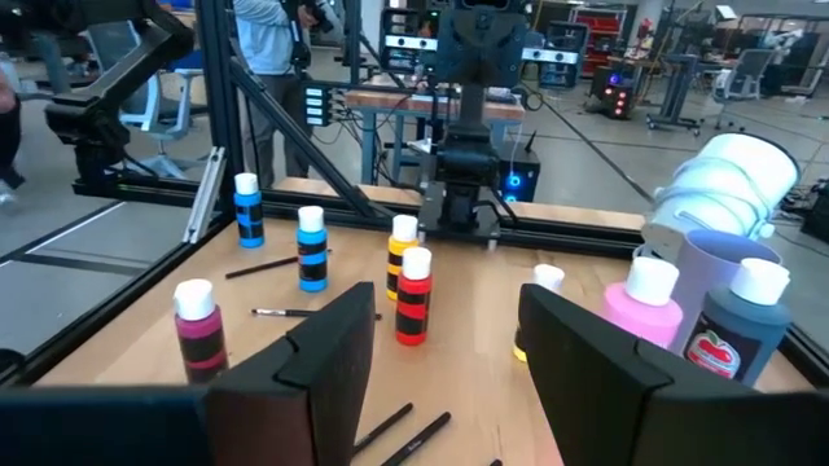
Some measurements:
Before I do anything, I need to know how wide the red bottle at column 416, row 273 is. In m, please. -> 0.030 metres
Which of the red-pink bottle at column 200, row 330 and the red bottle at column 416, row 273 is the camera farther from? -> The red bottle
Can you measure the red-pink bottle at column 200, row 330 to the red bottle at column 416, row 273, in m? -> 0.187 metres
